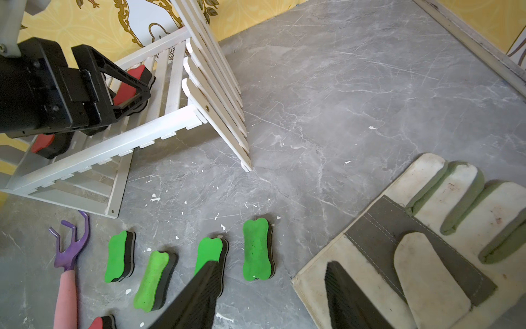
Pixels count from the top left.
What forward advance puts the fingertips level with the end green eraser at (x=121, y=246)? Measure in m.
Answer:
about 0.157 meters
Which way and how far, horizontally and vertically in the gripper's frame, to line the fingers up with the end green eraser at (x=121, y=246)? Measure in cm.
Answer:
left: 24.9 centimeters; down: 16.3 centimeters
